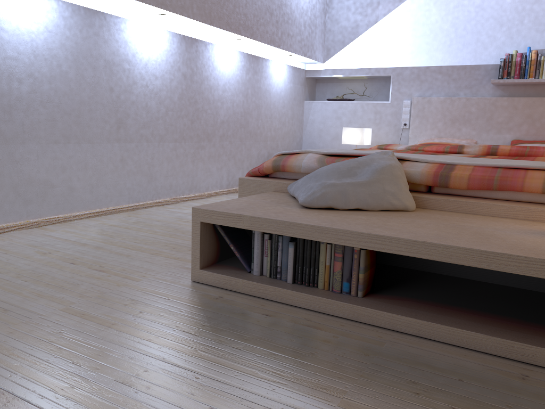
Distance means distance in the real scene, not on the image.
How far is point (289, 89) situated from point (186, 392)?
446cm

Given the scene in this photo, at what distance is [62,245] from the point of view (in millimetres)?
2373

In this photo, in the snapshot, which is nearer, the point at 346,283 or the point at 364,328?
the point at 364,328

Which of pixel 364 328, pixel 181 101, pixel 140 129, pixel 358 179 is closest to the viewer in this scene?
pixel 364 328

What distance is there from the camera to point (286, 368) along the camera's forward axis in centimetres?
125

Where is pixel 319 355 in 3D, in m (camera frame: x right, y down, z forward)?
(0.13, 0.42, 1.33)

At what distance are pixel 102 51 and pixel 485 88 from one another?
11.6 ft

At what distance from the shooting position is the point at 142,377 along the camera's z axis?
1178mm

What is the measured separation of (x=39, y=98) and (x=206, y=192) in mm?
1693

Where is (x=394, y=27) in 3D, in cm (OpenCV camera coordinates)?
(128, -186, 496)

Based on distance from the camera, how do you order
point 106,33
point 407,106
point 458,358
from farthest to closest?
point 407,106, point 106,33, point 458,358

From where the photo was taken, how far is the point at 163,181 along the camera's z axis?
3650 mm

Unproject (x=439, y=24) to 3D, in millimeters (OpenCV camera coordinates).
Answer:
(1673, -1807, 4734)

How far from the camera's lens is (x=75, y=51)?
286 centimetres

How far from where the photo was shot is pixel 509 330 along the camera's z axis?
1405 mm

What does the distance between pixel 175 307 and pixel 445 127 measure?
3881 millimetres

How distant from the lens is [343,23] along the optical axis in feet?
17.2

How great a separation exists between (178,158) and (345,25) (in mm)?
2666

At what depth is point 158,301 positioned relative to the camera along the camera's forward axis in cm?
169

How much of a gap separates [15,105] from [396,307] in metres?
2.26

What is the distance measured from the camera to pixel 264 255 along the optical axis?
6.00 ft

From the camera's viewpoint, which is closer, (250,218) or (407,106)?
(250,218)
